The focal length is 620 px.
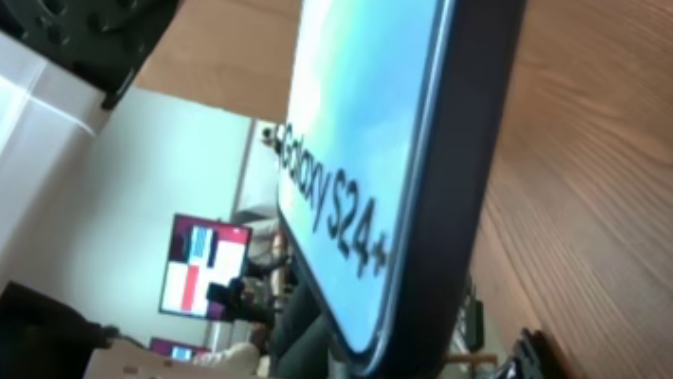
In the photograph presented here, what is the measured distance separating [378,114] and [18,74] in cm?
22.0

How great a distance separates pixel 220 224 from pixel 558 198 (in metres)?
2.28

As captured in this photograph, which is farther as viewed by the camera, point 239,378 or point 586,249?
point 586,249

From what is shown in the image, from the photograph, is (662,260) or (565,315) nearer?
(662,260)

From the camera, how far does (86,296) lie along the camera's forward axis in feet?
12.56

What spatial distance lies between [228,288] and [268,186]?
1.38 meters

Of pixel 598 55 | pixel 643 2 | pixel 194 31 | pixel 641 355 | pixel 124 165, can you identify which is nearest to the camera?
pixel 641 355

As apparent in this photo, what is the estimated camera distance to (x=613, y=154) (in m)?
0.50

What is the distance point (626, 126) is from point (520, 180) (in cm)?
17.7

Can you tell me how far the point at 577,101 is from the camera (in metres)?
0.58

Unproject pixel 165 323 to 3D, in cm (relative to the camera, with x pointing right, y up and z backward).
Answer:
(-93.9, -74.4, -344.8)

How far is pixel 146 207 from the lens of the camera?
3.75 metres

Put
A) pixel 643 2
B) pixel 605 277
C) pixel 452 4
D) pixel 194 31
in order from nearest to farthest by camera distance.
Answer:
1. pixel 452 4
2. pixel 605 277
3. pixel 643 2
4. pixel 194 31

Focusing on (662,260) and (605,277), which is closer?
(662,260)

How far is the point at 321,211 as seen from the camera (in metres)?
0.09

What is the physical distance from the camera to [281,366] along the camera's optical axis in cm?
185.4

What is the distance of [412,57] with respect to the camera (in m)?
0.06

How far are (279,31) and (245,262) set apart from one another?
1.96m

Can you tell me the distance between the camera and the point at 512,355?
578 millimetres

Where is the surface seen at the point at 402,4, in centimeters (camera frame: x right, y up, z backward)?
(0.7, 1.9, -6.4)

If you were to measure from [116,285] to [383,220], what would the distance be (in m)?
4.03

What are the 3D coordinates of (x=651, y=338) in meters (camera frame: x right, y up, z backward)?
(0.218, -0.103, -0.407)

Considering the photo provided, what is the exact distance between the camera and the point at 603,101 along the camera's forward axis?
0.53 m
